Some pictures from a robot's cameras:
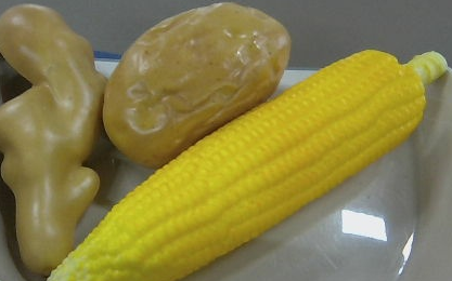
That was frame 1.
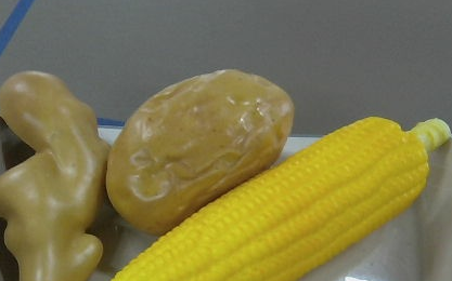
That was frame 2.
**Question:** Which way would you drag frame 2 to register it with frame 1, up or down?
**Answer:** Up

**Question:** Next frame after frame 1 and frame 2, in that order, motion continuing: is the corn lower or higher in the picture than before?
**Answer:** Lower

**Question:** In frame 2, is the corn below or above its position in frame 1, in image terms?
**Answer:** Below

